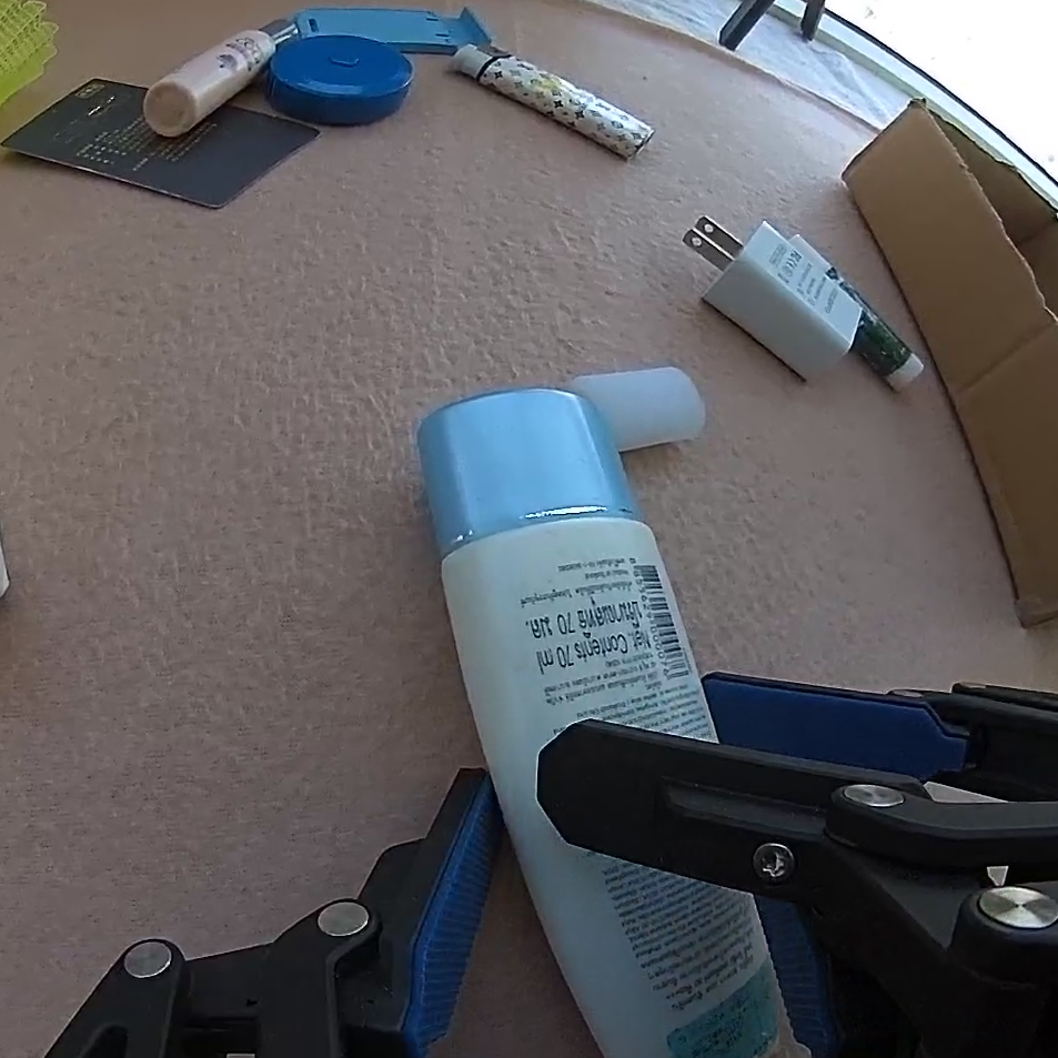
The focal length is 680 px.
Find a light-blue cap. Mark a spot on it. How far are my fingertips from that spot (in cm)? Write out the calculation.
Where the fingertips would meet: at (622, 786), depth ≈ 13.1 cm
Light-blue cap: at (530, 454), depth ≈ 12.0 cm
Forward = object depth - fingertip depth = 12.0 - 13.1 = -1.1 cm
Right of the fingertips ≈ -1.7 cm
Down from the fingertips ≈ -6.2 cm
Distance = sqrt(forward^2 + right^2 + down^2) = sqrt((-1.1)^2 + (-1.7)^2 + (-6.2)^2) = 6.5 cm
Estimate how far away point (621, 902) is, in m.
0.10
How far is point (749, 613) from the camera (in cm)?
17.1
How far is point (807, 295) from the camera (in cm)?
19.6
